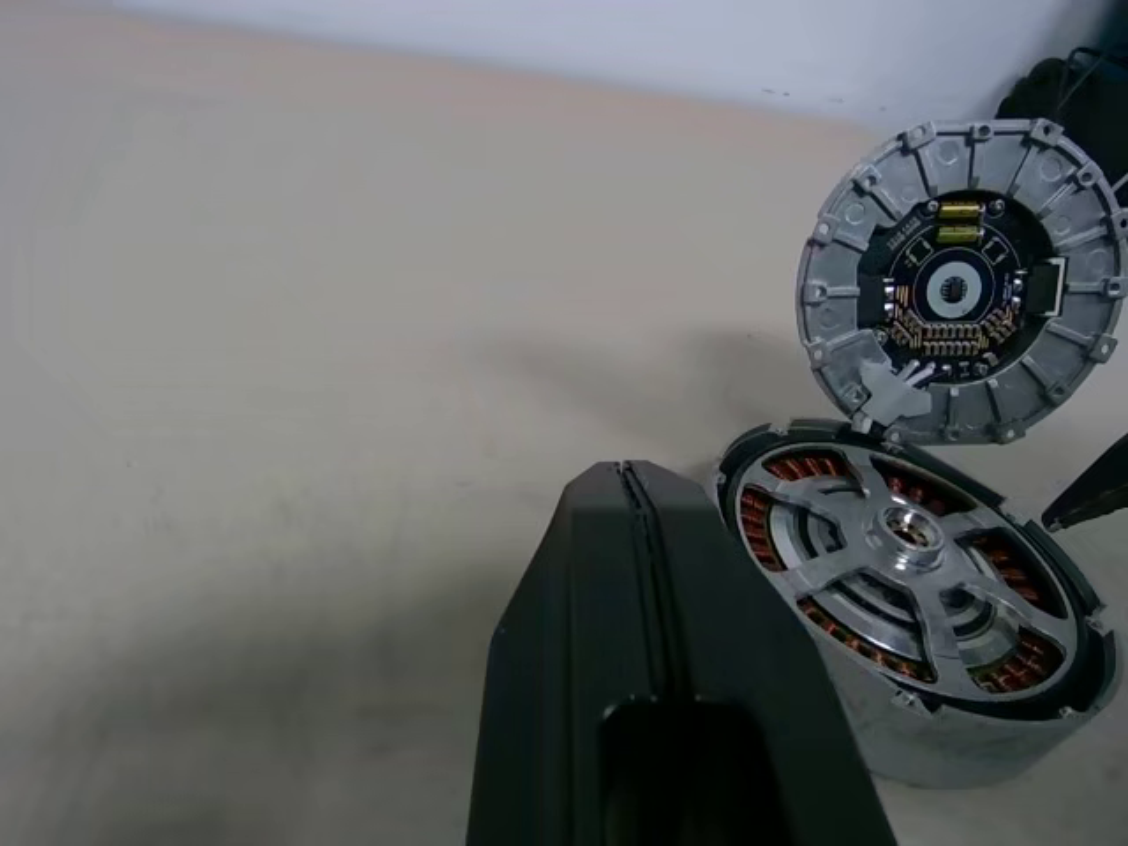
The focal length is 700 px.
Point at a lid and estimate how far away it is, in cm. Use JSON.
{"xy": [964, 282], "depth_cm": 18.8}
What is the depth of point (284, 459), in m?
0.178
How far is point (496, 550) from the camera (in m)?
0.168
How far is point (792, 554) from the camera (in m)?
0.160
